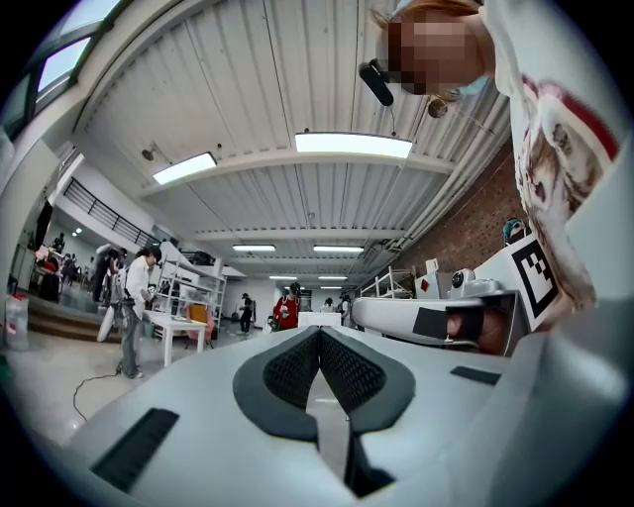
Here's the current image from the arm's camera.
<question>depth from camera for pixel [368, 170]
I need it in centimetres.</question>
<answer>191.2 cm</answer>
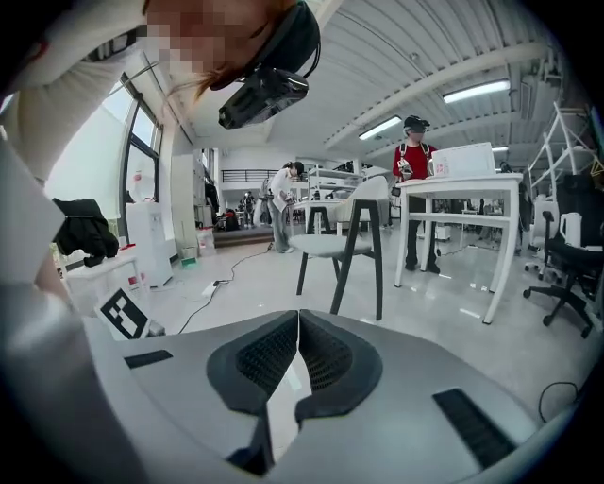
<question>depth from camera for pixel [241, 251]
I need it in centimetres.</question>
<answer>246.1 cm</answer>
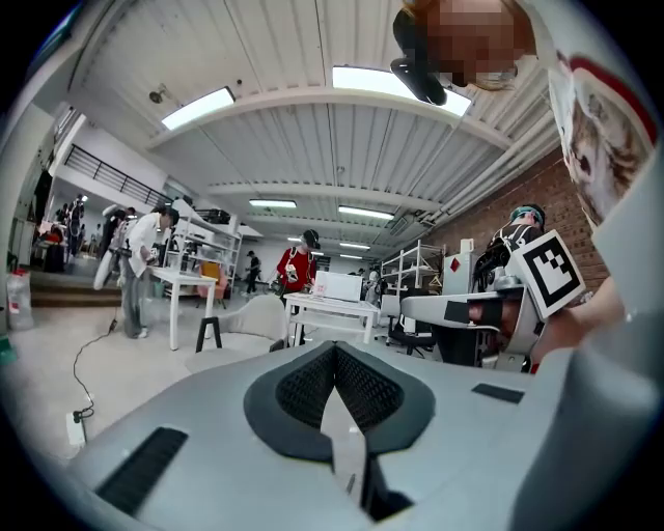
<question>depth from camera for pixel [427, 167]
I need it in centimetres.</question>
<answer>188.8 cm</answer>
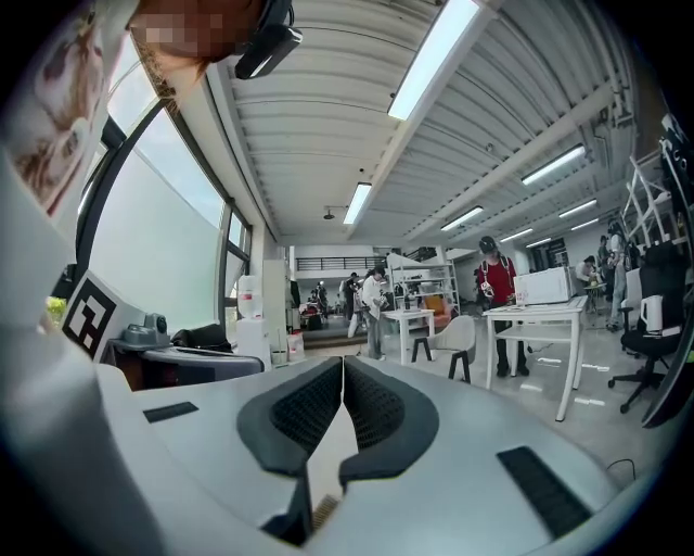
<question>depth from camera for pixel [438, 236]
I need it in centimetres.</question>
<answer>473.6 cm</answer>
